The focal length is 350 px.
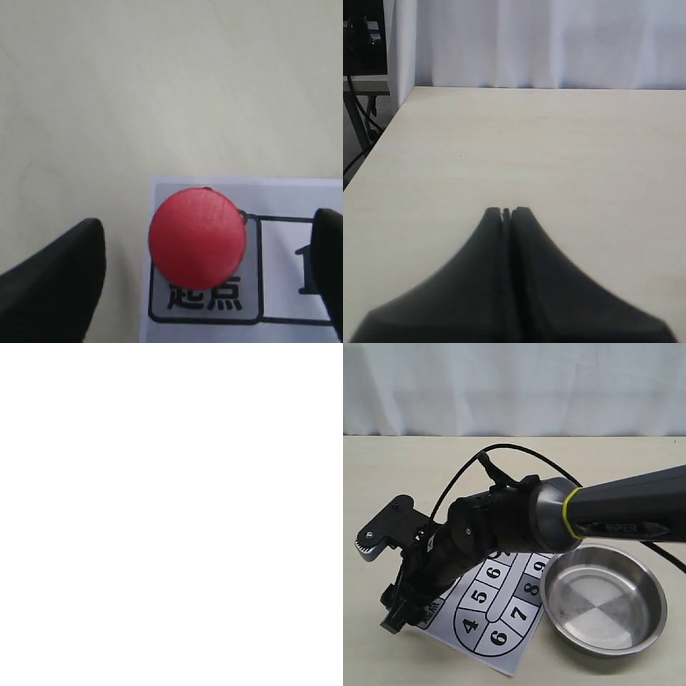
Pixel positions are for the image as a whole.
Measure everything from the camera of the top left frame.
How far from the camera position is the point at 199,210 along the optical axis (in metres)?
0.125

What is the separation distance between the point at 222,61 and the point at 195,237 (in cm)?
11.2

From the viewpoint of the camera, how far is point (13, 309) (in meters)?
0.067

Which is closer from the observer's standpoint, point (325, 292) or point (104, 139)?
point (325, 292)

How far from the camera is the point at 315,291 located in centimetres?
16.8

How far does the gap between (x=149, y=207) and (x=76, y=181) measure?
0.131ft

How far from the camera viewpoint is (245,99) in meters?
0.187

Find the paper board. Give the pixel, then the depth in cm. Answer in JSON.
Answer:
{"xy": [337, 197], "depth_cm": 17.5}

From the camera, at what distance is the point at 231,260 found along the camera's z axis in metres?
0.120

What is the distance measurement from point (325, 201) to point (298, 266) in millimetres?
35

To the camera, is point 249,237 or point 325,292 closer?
point 325,292

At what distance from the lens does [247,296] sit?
16.9cm

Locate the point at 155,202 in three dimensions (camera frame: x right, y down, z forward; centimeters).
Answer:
(-0.8, 1.6, 18.0)

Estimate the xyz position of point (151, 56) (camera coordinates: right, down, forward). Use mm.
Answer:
(-11, -64, 196)

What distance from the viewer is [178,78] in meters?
0.192

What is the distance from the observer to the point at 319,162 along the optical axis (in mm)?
178

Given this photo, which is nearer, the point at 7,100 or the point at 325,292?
the point at 325,292

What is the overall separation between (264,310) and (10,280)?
124 mm
